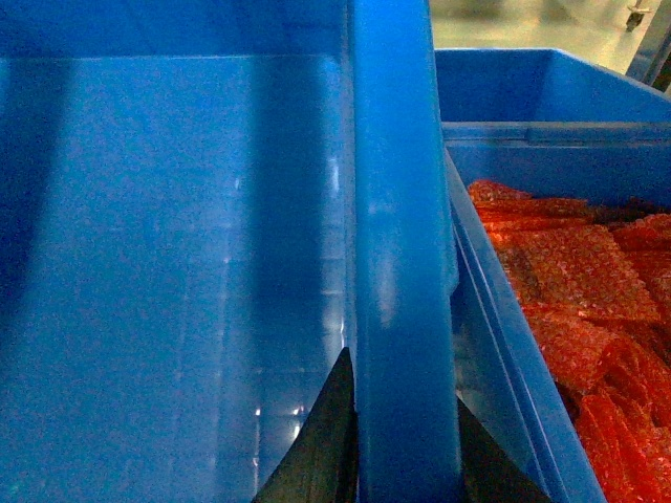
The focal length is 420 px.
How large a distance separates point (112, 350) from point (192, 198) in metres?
0.10

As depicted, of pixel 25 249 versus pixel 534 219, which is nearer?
pixel 25 249

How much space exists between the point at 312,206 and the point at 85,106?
168mm

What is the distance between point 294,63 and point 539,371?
24.2cm

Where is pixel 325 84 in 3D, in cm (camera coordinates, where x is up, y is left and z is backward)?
(11.6, 1.1, -27.6)

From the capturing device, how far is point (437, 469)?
6.4cm

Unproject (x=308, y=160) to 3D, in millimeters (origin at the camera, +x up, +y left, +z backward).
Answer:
(62, 21, -261)

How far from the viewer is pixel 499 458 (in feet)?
0.21

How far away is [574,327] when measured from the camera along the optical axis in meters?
0.33

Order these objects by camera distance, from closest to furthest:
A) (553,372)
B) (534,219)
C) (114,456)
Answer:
1. (114,456)
2. (553,372)
3. (534,219)

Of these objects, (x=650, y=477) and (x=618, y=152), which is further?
(x=618, y=152)

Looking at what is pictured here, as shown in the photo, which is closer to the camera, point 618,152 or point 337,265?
point 337,265

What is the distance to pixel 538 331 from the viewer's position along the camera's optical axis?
0.34 metres

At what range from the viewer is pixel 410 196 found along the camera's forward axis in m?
0.07

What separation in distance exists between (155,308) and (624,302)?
372mm

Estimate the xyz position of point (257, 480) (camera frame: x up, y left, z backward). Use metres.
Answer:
(-0.104, 0.040, -0.196)

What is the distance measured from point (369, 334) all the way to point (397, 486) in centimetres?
2.4

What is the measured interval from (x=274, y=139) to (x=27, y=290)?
6.58 inches

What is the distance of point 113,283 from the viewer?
237 millimetres

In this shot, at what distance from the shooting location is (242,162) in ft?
0.86

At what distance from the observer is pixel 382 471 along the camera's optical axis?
67mm

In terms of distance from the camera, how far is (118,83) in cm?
27.8

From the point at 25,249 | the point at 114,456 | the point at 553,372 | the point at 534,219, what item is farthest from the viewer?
the point at 534,219
